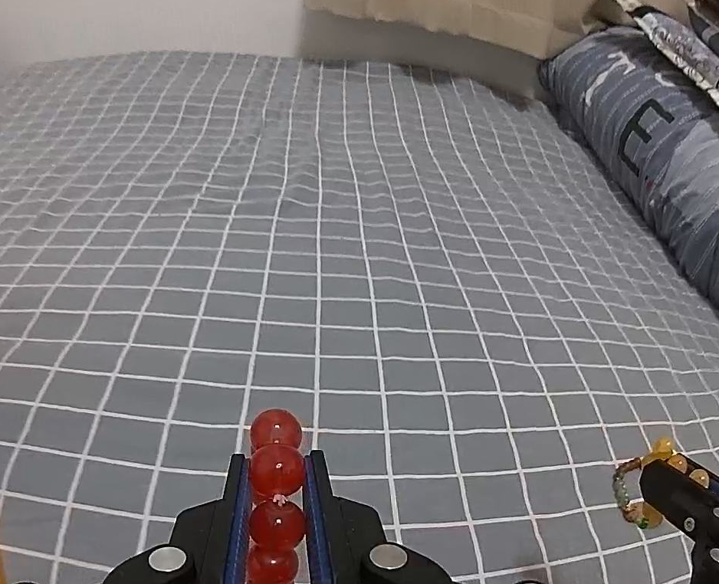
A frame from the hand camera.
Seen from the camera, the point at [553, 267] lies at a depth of 22.6 in.
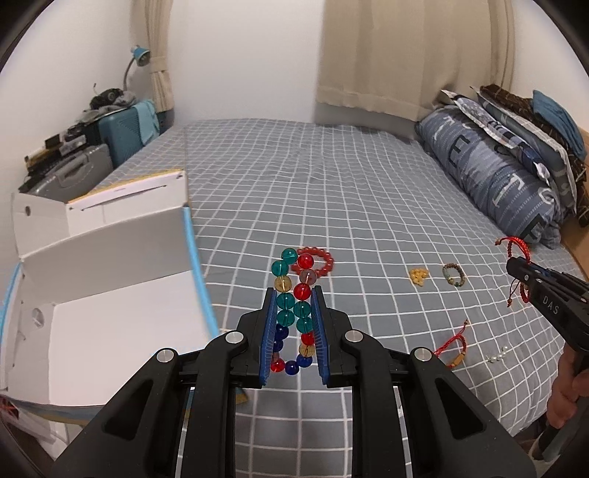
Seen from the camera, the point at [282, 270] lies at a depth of 4.9 in.
